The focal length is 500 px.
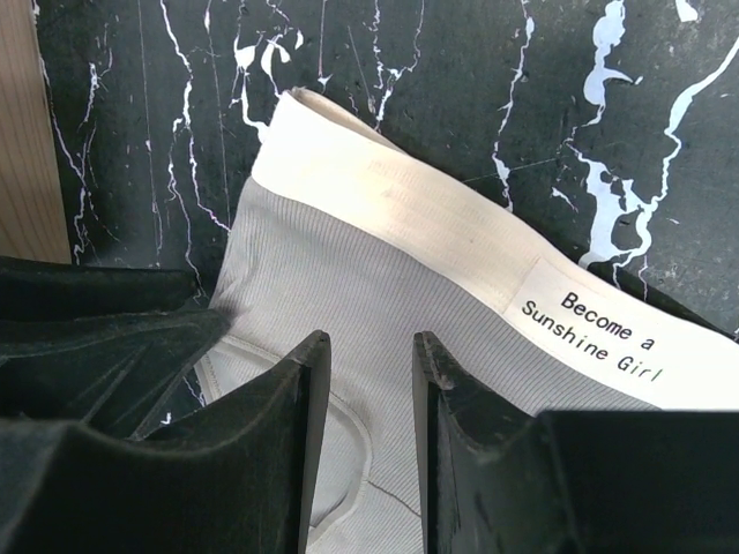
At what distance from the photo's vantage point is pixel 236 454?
0.065 m

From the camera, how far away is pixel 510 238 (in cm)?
17.4

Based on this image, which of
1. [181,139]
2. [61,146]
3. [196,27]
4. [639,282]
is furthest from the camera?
[61,146]

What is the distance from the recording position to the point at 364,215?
191 millimetres

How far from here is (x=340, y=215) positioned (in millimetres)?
195

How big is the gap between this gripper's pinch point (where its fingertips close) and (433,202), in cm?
6.1

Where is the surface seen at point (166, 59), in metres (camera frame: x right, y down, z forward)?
(-0.082, -0.088, 0.206)

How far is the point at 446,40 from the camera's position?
0.163m

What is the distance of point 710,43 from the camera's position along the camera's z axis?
13.6cm

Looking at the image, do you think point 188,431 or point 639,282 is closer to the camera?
point 188,431

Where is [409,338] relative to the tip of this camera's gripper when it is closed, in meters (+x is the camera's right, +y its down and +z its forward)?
(0.017, 0.007, 0.064)

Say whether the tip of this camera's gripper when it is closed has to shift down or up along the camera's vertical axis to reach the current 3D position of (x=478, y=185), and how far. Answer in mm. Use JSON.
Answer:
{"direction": "up", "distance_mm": 52}

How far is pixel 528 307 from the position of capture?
0.578 feet

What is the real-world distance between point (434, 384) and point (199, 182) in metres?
0.166

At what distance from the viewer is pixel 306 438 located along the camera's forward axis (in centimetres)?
11.8

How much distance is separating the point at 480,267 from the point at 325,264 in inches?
2.69

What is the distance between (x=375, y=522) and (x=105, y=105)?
0.788 ft

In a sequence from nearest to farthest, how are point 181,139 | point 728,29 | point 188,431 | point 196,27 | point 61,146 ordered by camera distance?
point 188,431 < point 728,29 < point 196,27 < point 181,139 < point 61,146

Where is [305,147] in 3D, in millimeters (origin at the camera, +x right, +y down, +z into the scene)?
(-24, -49, 191)

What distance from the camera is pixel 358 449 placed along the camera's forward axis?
0.247 m

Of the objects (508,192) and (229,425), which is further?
(508,192)

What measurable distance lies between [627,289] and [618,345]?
0.79 inches

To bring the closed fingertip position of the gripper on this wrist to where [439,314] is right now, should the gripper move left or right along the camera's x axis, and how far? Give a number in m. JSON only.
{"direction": "right", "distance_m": 0.029}

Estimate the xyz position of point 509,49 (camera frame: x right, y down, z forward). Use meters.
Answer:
(0.045, -0.072, 0.157)

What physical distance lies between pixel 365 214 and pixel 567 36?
89mm

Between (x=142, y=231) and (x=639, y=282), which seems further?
(x=142, y=231)

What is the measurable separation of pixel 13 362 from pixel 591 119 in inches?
8.06
